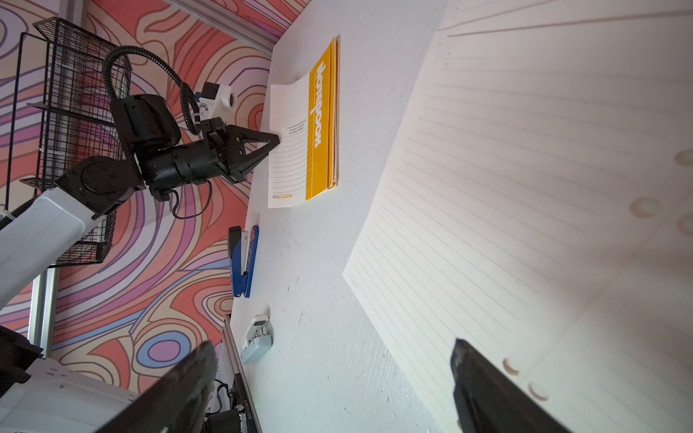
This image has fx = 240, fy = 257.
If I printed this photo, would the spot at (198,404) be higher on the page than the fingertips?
no
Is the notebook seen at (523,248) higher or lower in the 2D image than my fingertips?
higher
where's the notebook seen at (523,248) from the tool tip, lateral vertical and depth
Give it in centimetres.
right 10.0 cm, up 1.5 cm, forward 4.8 cm
